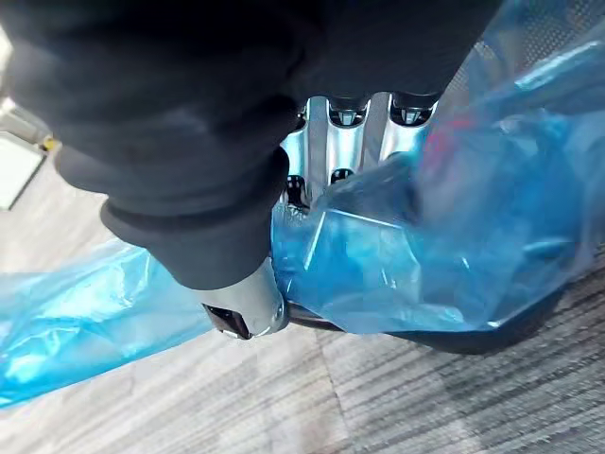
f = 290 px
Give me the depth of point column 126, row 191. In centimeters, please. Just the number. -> 6.0
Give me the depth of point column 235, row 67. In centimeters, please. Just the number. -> 4.7
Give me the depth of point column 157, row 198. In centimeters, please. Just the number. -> 6.2
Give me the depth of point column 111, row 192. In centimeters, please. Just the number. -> 6.1
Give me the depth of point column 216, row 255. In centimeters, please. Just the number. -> 8.4
